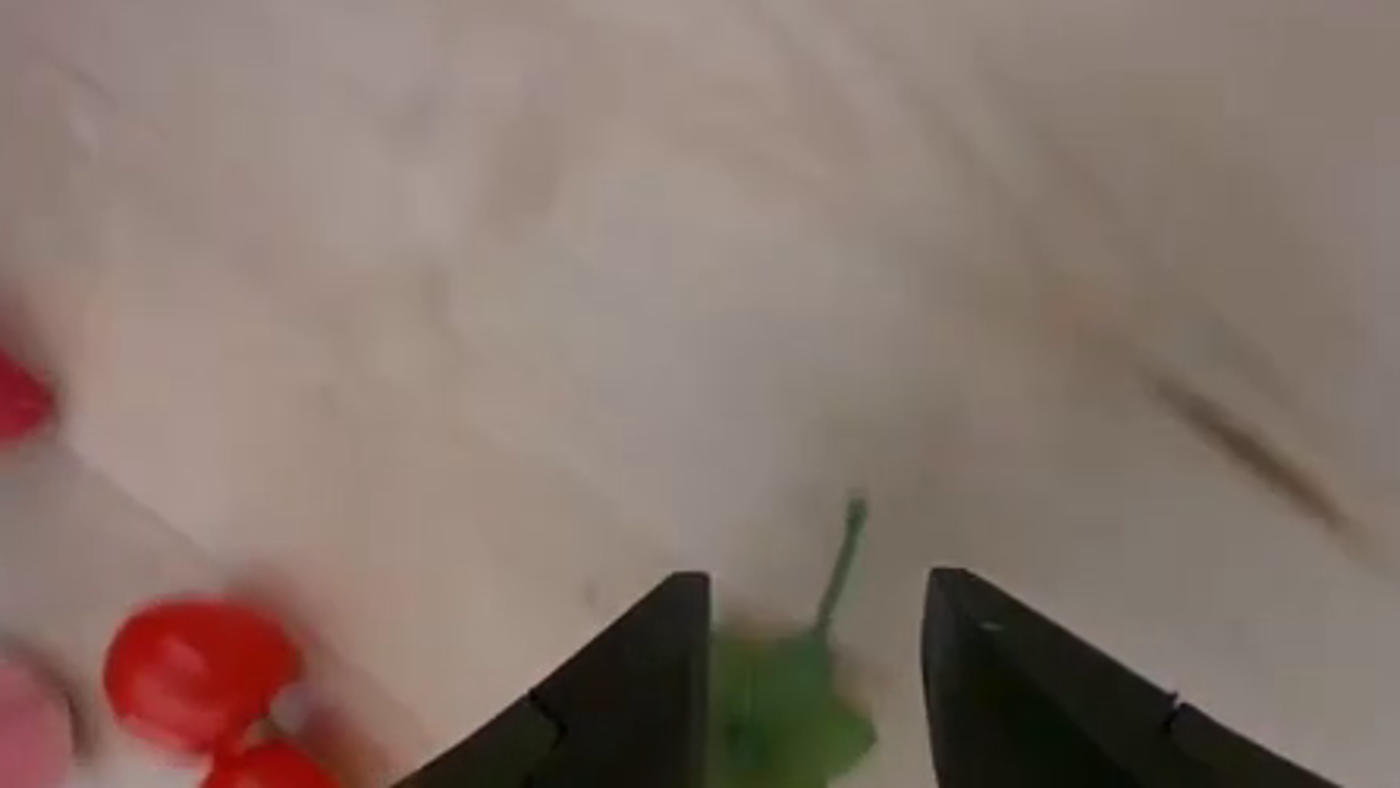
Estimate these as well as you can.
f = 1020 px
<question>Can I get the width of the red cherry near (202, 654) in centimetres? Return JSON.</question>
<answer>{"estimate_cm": 2.3}</answer>
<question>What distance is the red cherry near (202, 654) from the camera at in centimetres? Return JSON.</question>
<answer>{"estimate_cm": 14.3}</answer>
